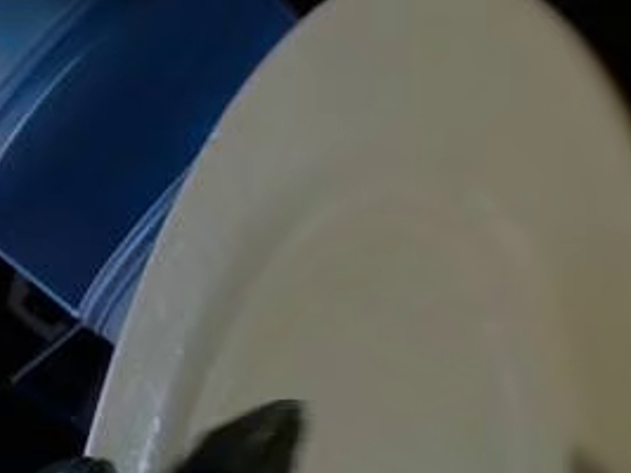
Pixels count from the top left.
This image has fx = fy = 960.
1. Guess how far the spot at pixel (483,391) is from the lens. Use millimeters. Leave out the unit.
145
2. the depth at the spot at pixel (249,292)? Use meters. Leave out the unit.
0.230
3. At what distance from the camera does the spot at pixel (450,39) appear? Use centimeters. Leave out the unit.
16.0
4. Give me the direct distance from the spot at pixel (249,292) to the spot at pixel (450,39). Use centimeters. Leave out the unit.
9.2
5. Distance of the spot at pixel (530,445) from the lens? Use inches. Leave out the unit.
5.1
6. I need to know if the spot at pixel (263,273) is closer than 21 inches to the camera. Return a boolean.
True
